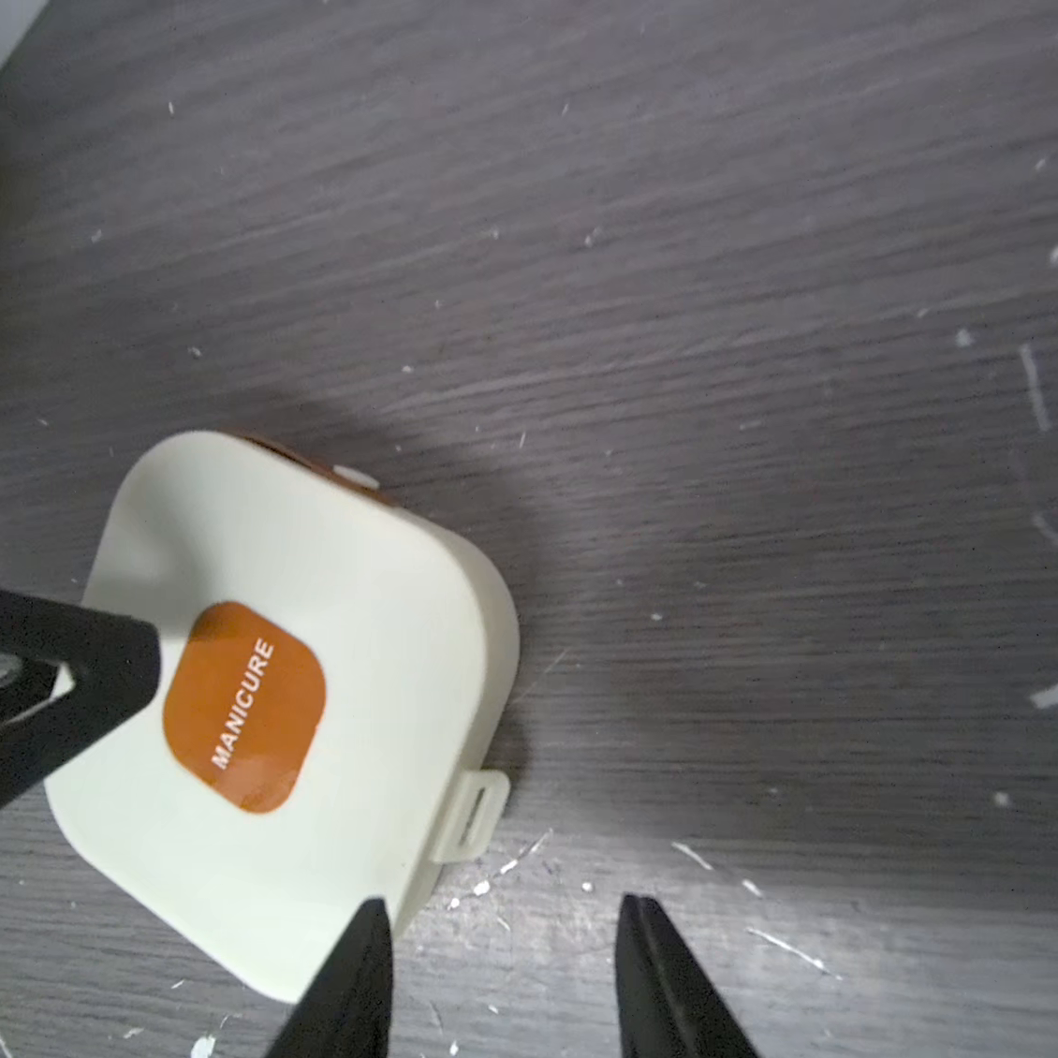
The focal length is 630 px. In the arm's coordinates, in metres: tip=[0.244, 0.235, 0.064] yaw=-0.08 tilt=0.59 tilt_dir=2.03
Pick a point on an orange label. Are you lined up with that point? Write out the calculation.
Orange label: at (245, 706)
Spot straight below the gripper: (611, 804)
Error right in the image: about -0.074 m
Error up in the image: about 0.022 m
Image right, in the arm's axes = (cos(yaw), sin(yaw)) = (cos(-0.08), sin(-0.08)) = (0.997, -0.080)
Image up, in the arm's axes = (-sin(yaw), cos(yaw)) = (0.080, 0.997)
Move = error right * image right + error up * image up = -0.074 * (0.997, -0.080) + 0.022 * (0.080, 0.997) = (-0.072, 0.028) m
Goal = tip + move = (0.244, 0.235) + (-0.072, 0.028) = (0.172, 0.263) m
Length of the move = sqrt((-0.072)^2 + 0.028^2) = 0.077 m
Lined up (within 0.02 m)? 0.077 >= 0.02, so no
